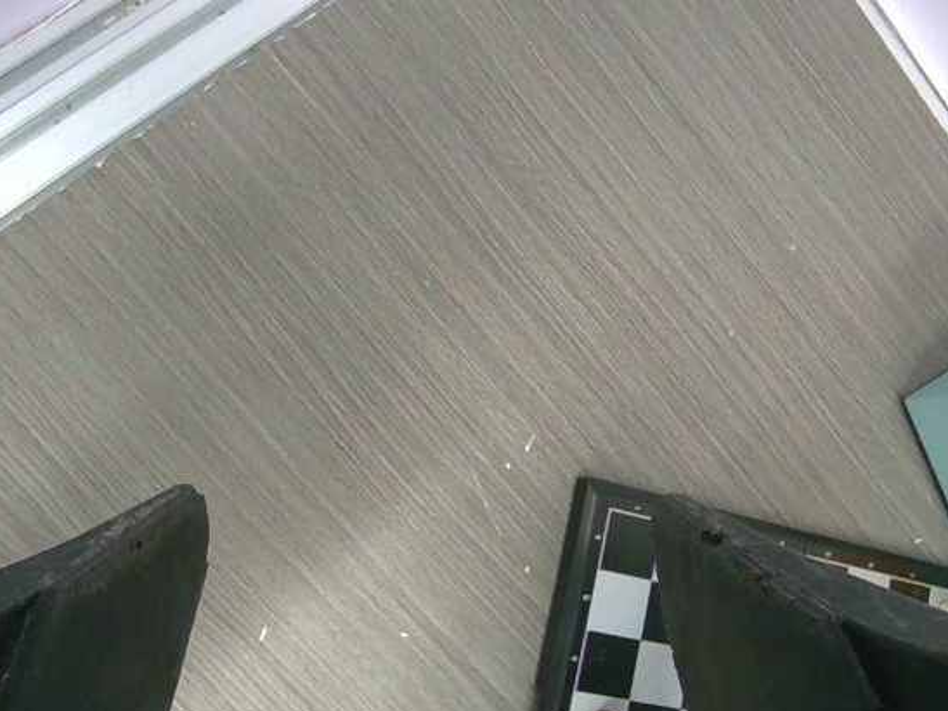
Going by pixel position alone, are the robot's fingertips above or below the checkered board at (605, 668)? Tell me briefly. In the camera image, the robot's fingertips are above the checkered board at (605, 668).
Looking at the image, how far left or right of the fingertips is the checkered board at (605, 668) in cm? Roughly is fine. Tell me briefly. About 9 centimetres right, I think.
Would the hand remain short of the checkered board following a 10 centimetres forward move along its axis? No.
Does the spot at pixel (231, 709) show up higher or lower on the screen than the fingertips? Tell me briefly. In the image, the spot at pixel (231, 709) appears lower than the fingertips.
